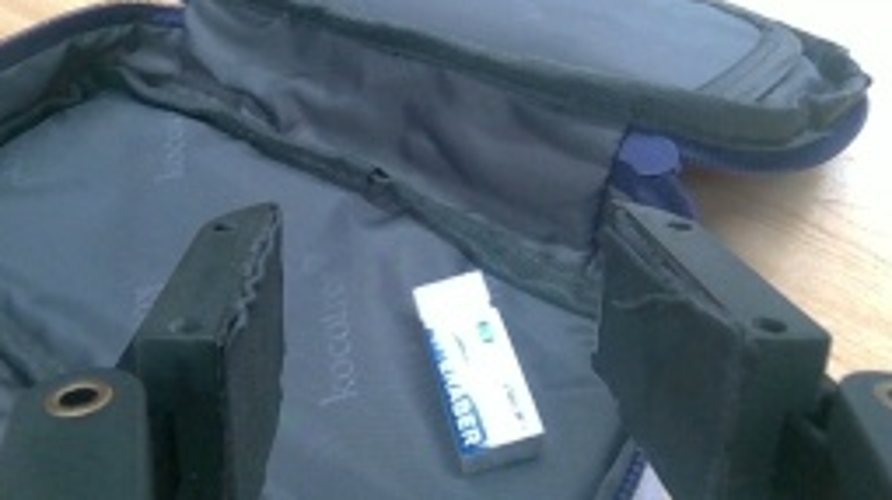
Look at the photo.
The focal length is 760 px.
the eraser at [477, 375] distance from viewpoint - 16 cm
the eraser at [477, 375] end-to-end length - 4 cm
